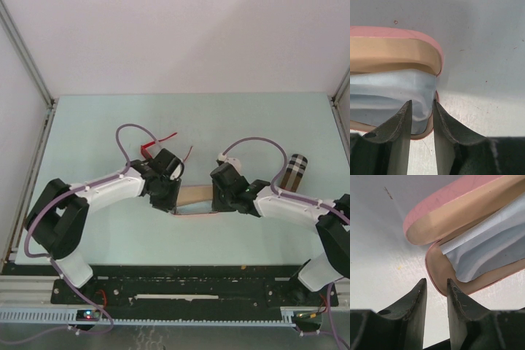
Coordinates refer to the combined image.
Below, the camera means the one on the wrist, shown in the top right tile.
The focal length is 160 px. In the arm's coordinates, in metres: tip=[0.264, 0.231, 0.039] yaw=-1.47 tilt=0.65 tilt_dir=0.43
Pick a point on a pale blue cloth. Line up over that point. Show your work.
Pale blue cloth: at (377, 96)
Where the gripper would land: (424, 102)
Gap right in the picture ≈ -0.053 m
Gap up in the picture ≈ 0.000 m
Picture right, in the arm's axes = (cos(yaw), sin(yaw)) = (cos(-1.47), sin(-1.47)) = (0.101, -0.995)
Picture up, in the arm's axes = (-sin(yaw), cos(yaw)) = (0.995, 0.101)
Move = gap right * picture right + gap up * picture up = -0.053 * (0.101, -0.995) + 0.000 * (0.995, 0.101) = (-0.005, 0.053) m
New position = tip + move = (0.264, 0.231) + (-0.005, 0.053) = (0.259, 0.284) m
Distance to move = sqrt((-0.005)^2 + 0.053^2) = 0.053 m
Lined up already (within 0.02 m)? 0.053 >= 0.02, so no
